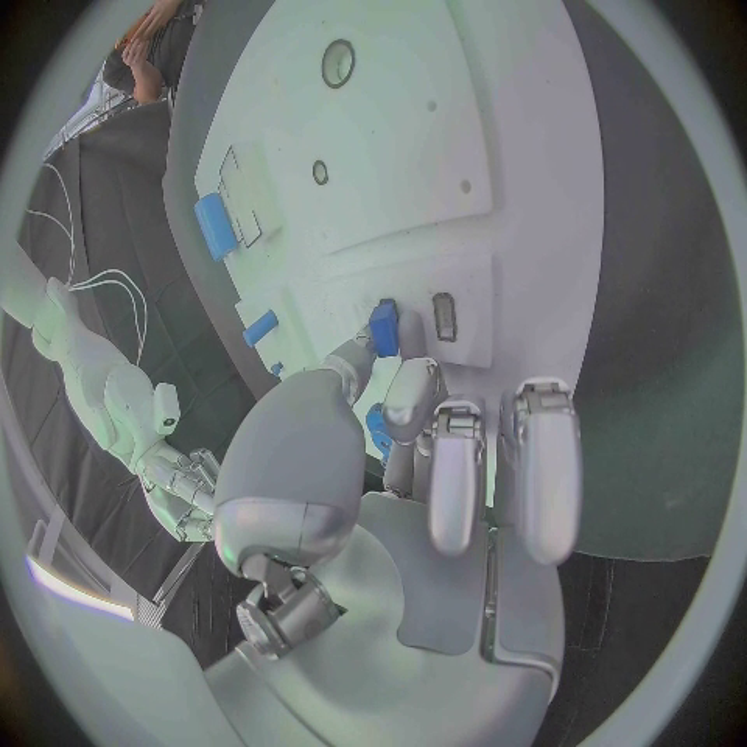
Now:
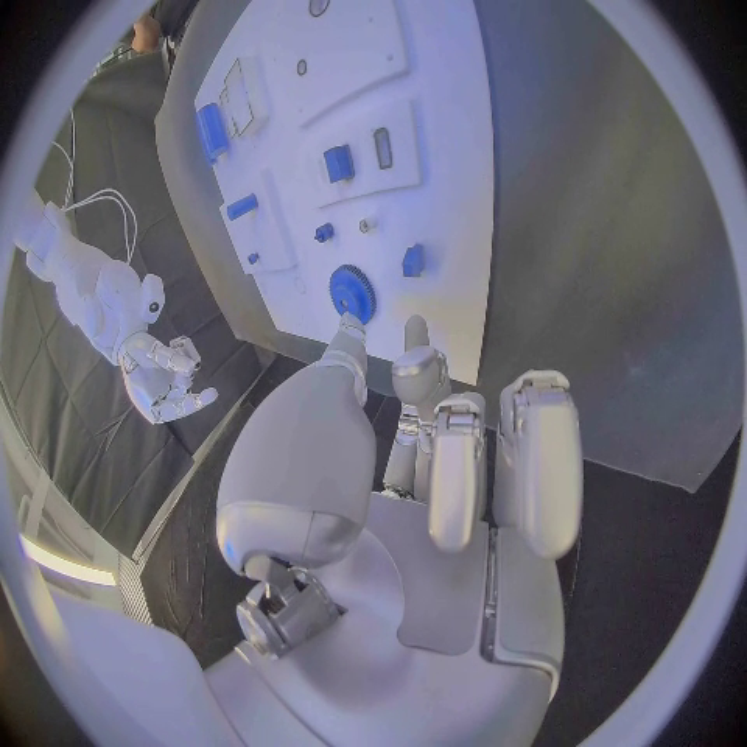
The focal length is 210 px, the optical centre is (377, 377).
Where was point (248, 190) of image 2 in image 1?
[265, 305]
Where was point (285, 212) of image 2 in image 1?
[312, 337]
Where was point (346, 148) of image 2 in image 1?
[391, 305]
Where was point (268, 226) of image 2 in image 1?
[293, 347]
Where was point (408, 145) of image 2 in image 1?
[480, 321]
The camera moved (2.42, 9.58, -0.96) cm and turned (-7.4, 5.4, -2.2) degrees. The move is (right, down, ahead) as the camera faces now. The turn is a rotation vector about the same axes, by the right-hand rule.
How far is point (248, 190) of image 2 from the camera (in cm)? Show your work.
In image 1: (265, 305)
Lens distortion: too large to triangulate
Depth ≈ 20.1 cm
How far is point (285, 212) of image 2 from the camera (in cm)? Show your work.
In image 1: (312, 337)
Lens distortion: too large to triangulate
Depth ≈ 21.0 cm
